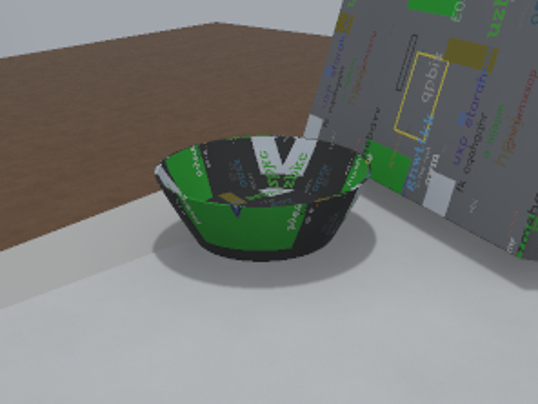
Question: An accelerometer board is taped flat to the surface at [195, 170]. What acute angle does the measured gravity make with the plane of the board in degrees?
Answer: 27°.

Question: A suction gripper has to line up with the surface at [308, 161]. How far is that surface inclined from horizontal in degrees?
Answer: 63°.

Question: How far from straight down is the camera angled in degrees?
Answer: 68°.

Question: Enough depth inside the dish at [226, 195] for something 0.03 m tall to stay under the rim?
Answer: No.

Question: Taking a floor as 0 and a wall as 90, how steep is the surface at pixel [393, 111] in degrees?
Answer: 71°.

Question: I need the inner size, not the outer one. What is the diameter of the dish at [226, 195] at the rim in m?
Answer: 0.08 m.

